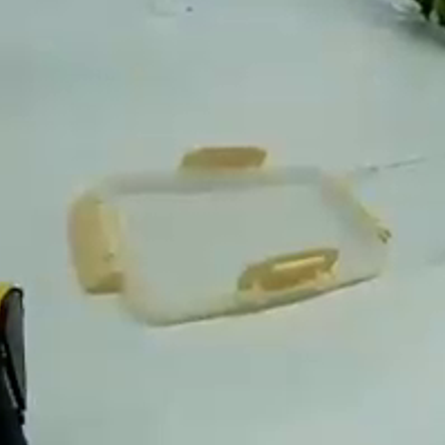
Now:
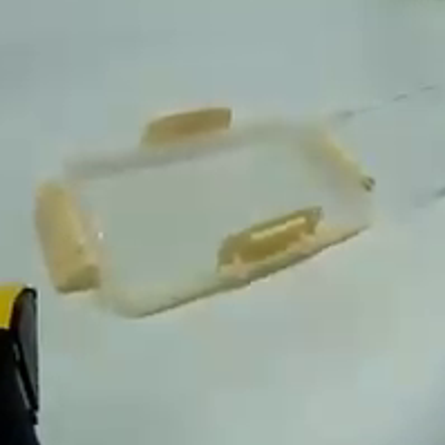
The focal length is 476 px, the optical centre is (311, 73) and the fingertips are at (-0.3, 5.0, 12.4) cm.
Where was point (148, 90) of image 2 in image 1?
[184, 121]
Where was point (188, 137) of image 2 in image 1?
[222, 170]
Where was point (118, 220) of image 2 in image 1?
[148, 236]
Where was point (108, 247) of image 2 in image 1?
[136, 258]
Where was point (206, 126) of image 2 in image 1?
[240, 162]
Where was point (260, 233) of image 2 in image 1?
[281, 265]
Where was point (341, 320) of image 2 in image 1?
[346, 356]
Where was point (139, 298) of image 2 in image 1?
[160, 309]
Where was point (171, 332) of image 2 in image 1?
[188, 345]
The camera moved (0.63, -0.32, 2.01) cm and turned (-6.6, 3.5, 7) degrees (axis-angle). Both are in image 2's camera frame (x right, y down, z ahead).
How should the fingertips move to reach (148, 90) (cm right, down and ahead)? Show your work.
Match in image 1: (184, 121)
Lens distortion: too large to triangulate
Depth ≈ 35.8 cm
Right of the camera ≈ -12.7 cm
Down from the camera ≈ 1.4 cm
Offset = (right, down, depth) - fingertips = (-12.7, 1.4, 35.8) - (-0.3, 5.0, 12.4) = (-12.4, -3.6, 23.4) cm
If I closed now, would that point be between the fingertips? no
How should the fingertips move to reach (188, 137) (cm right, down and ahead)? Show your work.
Match in image 1: (222, 170)
Lens distortion: too large to triangulate
Depth ≈ 29.7 cm
Right of the camera ≈ -7.9 cm
Down from the camera ≈ 4.1 cm
Offset = (right, down, depth) - fingertips = (-7.9, 4.1, 29.7) - (-0.3, 5.0, 12.4) = (-7.6, -0.9, 17.3) cm
If I closed now, would that point be between the fingertips? no
